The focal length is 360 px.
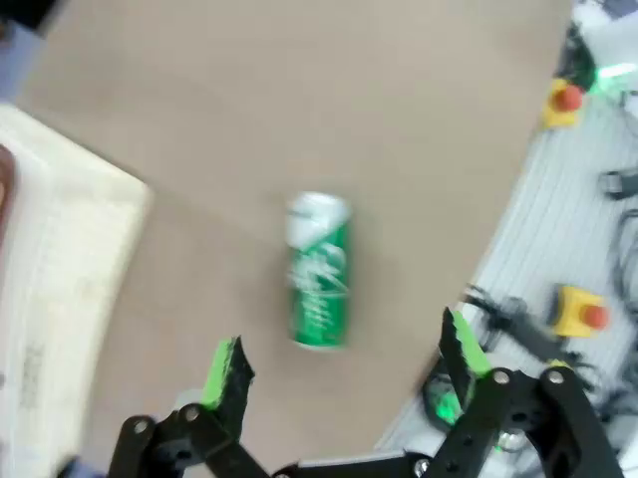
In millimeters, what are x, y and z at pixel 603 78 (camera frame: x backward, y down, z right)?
(-467, -310, 528)

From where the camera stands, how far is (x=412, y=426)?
49.8 centimetres

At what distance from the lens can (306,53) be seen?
1.108ft

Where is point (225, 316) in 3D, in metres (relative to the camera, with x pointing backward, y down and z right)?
(-0.356, 0.073, -0.096)

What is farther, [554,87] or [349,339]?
[554,87]

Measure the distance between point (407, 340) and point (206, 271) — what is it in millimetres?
220

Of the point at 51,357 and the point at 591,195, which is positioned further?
the point at 591,195

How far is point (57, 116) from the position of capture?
0.323 metres

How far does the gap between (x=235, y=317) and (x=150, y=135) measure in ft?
0.684

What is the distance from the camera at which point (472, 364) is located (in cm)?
10.5

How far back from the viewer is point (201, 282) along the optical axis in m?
0.352

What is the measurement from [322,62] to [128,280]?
307mm

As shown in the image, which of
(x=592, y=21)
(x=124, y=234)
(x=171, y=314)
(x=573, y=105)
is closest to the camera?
(x=124, y=234)

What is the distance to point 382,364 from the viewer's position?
0.367 metres

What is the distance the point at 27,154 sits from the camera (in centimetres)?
15.9

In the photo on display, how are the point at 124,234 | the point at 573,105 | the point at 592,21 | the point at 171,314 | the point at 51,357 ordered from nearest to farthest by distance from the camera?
the point at 51,357 < the point at 124,234 < the point at 171,314 < the point at 573,105 < the point at 592,21

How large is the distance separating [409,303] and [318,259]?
0.119 metres

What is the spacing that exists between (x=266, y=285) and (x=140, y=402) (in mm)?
214

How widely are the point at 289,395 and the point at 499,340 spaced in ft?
1.147

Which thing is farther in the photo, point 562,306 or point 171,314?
point 562,306

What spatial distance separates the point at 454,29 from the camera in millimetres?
345

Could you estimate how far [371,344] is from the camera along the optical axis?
1.198 ft

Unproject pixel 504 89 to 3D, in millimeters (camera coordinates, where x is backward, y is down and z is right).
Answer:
(-354, -181, 215)
